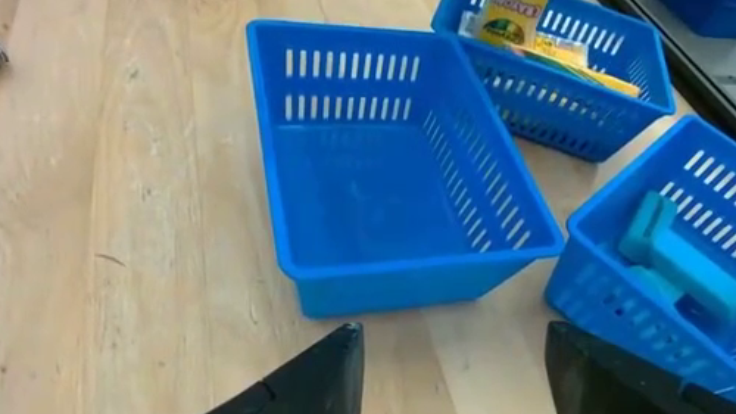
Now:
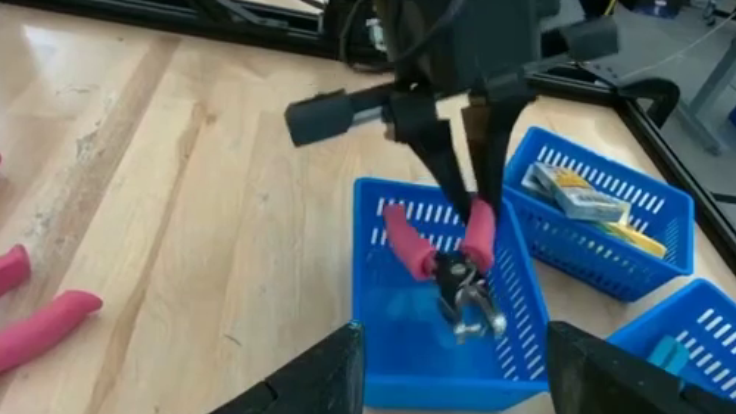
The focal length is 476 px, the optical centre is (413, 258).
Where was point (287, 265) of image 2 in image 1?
[176, 157]
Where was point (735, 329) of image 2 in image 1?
[729, 169]
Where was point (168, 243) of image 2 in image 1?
out of view
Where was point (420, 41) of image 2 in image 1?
out of view
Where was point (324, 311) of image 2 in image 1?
[235, 208]
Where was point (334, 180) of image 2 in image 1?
[228, 46]
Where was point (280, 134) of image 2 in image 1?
out of view
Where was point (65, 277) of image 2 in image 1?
out of view
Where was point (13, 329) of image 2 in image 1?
out of view
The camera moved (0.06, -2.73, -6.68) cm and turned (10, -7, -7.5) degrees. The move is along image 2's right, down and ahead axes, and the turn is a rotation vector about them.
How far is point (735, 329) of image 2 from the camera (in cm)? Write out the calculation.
Match in image 1: (729, 169)
Lens distortion: small
Without the rotation = (729, 169) rotated by (-10, 7, 7.5) degrees = (821, 298)
Parallax in x = 821 - 735 = 86 px
Pixels from centre = 821 - 413 = 408 px
Depth = (focal length * move right - pixels from centre * move ahead) / parallax = (476 * 0.06 - 408 * (-6.68)) / 86 = (28.56 - (-2725.44)) / 86 = 2754 / 86 = 32.0 cm
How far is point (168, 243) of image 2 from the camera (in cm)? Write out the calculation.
Match in image 1: out of view, so can't triangulate
Depth ≈ 32.4 cm
